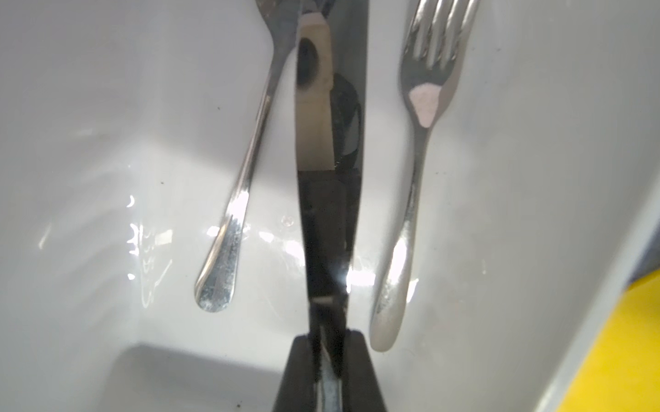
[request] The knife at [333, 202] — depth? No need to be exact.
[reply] Roughly 8 cm
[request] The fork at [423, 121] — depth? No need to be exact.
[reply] Roughly 13 cm
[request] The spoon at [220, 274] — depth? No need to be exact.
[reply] Roughly 15 cm
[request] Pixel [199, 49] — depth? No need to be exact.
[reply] Roughly 11 cm
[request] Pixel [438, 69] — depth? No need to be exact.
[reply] Roughly 12 cm
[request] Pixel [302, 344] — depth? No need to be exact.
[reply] Roughly 9 cm
